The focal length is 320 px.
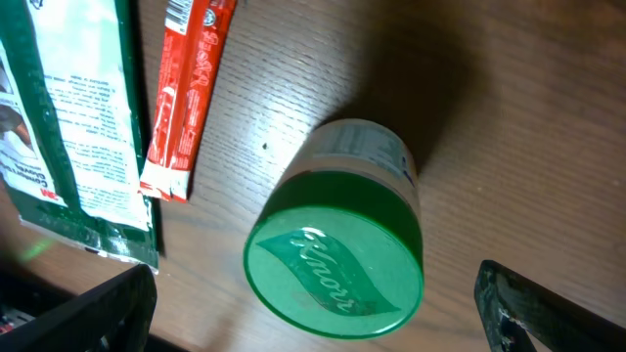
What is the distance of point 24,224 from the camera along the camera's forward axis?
0.936 feet

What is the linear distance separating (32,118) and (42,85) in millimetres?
29

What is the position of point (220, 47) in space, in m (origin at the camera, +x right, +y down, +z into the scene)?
(-0.047, -0.067, 0.166)

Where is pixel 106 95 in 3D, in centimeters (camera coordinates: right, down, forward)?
(-12.0, -4.7, 18.4)

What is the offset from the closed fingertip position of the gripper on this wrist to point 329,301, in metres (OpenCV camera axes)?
(0.007, 0.013, 0.024)

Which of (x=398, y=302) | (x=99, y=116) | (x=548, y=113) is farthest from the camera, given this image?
(x=99, y=116)

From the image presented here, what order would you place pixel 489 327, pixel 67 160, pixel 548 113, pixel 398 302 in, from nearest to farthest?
1. pixel 489 327
2. pixel 398 302
3. pixel 548 113
4. pixel 67 160

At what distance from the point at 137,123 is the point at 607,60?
0.238 metres

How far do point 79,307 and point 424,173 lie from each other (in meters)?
0.159

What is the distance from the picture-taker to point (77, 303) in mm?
69

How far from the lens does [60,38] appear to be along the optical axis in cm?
17.1

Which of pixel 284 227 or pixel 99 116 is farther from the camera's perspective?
pixel 99 116

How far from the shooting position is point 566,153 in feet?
0.501

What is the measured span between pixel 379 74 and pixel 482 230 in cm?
10.9

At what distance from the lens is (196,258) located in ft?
0.849

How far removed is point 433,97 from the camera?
155 millimetres

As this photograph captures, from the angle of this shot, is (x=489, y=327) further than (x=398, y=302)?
No

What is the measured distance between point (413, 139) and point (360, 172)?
2.53 inches

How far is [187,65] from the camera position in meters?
0.168

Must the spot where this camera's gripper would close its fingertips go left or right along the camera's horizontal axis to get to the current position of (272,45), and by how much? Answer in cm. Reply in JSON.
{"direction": "left", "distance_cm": 1.9}

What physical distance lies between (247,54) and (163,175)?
99mm

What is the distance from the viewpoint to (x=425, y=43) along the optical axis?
0.474 feet

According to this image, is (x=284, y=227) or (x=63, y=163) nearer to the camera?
(x=284, y=227)

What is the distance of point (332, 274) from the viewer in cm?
11.2

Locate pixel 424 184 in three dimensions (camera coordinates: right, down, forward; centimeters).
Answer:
(6.4, 0.5, 17.9)

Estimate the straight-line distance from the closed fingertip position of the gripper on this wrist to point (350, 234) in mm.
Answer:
22

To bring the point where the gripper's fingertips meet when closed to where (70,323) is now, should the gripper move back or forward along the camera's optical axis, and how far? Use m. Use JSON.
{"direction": "back", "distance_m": 0.031}
